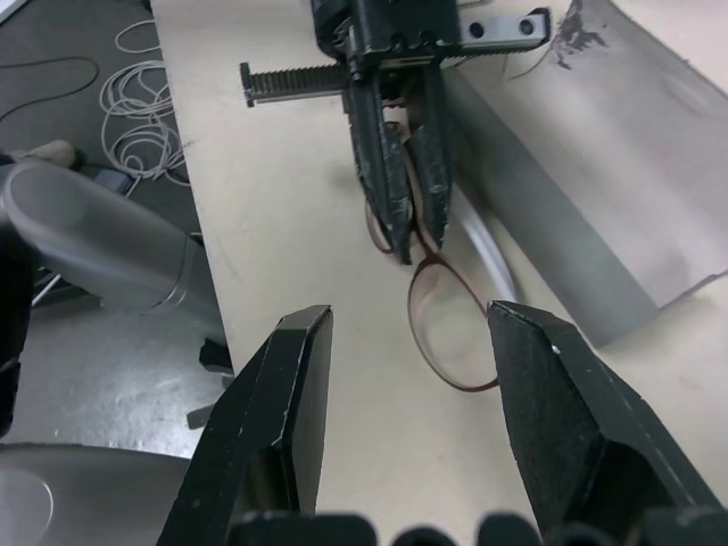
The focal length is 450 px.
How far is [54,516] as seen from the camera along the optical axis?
26.5 centimetres

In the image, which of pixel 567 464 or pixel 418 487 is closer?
pixel 567 464

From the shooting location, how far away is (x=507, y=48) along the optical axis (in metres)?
0.160

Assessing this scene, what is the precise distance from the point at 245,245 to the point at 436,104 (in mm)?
104

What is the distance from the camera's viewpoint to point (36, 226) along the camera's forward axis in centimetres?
31.2

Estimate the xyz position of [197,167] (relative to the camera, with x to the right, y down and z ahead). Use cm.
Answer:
(-8.5, -5.6, 23.5)

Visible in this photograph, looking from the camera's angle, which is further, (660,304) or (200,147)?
(200,147)

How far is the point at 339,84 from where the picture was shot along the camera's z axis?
17.1cm

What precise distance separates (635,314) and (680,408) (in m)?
0.042

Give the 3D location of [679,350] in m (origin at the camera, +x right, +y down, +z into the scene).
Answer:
(0.130, 0.031, 0.179)

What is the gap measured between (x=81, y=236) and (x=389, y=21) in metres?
0.271

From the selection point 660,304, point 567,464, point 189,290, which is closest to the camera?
point 567,464

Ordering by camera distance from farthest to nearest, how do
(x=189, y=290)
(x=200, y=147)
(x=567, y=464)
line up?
(x=189, y=290), (x=200, y=147), (x=567, y=464)

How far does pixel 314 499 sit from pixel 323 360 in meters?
0.025

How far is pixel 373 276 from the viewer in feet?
0.627

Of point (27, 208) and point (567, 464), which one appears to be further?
point (27, 208)

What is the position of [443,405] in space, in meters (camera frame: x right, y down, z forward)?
(0.033, 0.052, 0.176)

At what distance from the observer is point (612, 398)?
6.5 centimetres

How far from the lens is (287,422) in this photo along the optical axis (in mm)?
62

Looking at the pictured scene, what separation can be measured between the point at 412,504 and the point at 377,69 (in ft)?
0.508

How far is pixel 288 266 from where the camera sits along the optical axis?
0.646 ft

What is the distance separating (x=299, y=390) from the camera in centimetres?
6.8

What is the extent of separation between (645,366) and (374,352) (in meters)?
0.107
